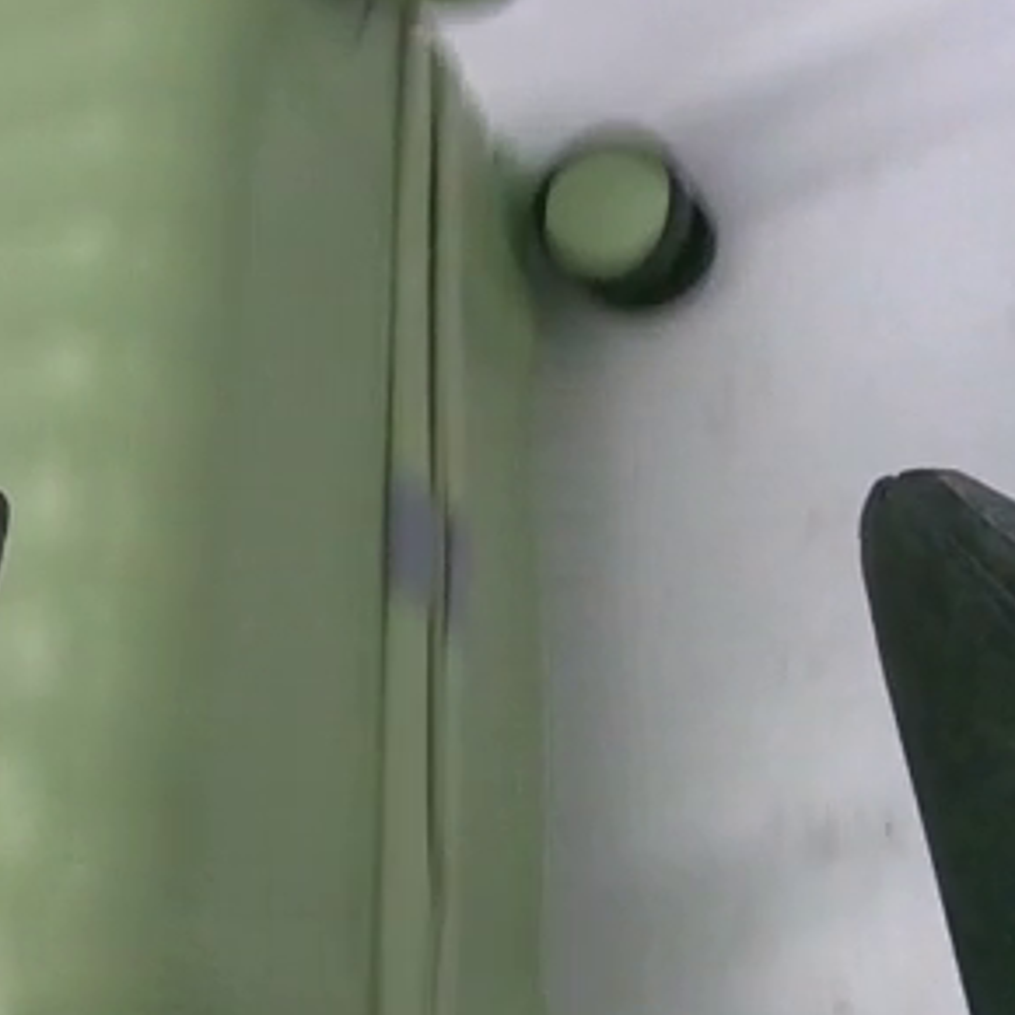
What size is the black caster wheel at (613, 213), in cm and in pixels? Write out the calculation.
True span ≈ 6.1 cm
Opposite edges: (577, 149), (664, 301)
Span in the image = √((664 - 577)² + (301 - 149)²) = 175 px
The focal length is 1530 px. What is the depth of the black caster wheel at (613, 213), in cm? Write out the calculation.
Depth = focal length × true span / span in the image = 1530 × 6.1 / 175 = 53.3 cm
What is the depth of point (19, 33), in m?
0.371
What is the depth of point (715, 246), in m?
0.550
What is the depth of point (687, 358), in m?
0.536
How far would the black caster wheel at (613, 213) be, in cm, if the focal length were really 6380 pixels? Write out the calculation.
Depth = focal length × true span / span in the image = 6380 × 6.1 / 175 = 222.4 cm
